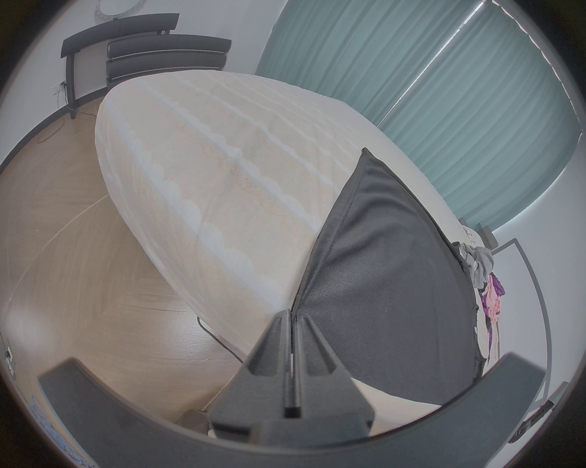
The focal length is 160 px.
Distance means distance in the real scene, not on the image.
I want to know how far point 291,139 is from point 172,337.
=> Approx. 556 mm.
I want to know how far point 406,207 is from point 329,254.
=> Approx. 252 mm.
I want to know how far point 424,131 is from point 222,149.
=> Approx. 1739 mm.
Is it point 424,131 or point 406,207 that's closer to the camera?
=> Point 406,207.
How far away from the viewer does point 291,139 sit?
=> Approx. 221 mm.
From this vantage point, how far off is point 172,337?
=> Approx. 327 mm.
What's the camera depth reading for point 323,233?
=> Approx. 145 mm.
